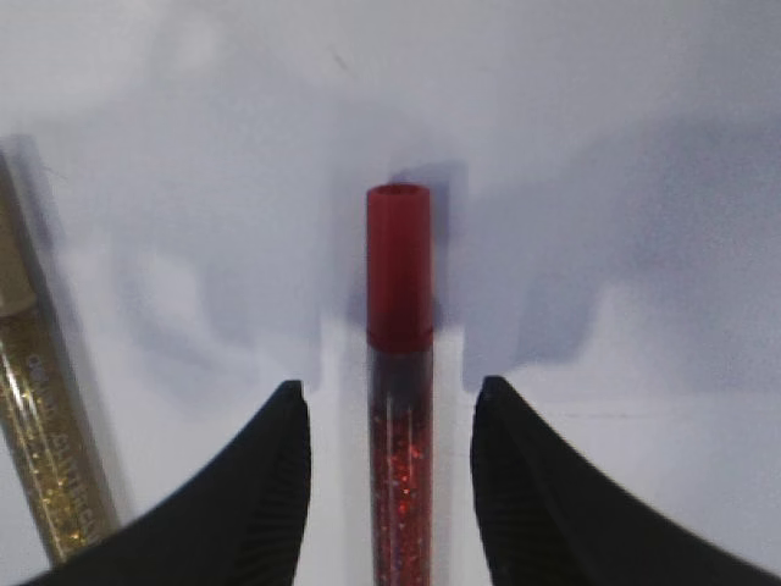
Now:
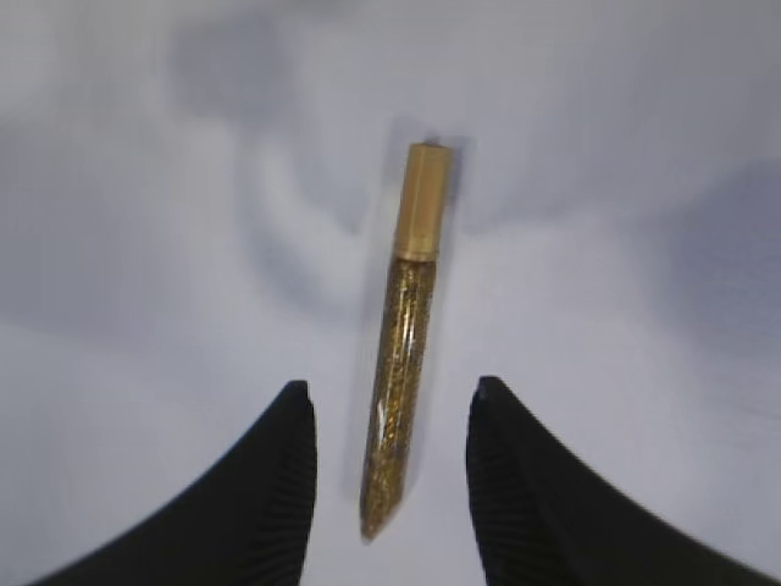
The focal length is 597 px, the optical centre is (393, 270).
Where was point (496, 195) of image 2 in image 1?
[89, 207]
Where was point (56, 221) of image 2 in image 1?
out of view
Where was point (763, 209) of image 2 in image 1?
[435, 146]
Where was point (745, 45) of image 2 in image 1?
out of view
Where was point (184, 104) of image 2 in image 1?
out of view
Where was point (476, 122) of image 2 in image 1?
[22, 113]
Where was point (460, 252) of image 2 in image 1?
[78, 291]
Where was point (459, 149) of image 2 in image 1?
[17, 155]
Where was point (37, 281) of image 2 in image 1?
out of view
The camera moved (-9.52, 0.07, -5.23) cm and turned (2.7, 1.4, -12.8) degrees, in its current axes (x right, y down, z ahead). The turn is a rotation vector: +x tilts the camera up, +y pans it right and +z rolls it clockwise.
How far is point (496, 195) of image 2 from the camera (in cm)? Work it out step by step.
In image 1: (89, 207)
Lens distortion: small
With the camera's turn undone = (89, 207) rotated by (-2.7, -1.4, 12.8) degrees = (91, 167)
Disparity in x = 91 − 496 = -405 px
Pixels from centre = 91 − 393 = -302 px
Depth = (focal length × move right − pixels from centre × move ahead) / disparity = (597 × (-9.52) − (-302) × (-5.23)) / (-405) = (-5683.44 − 1579.46) / (-405) = -7262.9 / (-405) = 17.9 cm
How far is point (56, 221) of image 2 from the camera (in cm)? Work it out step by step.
In image 1: out of view, so can't triangulate
Depth ≈ 20.3 cm
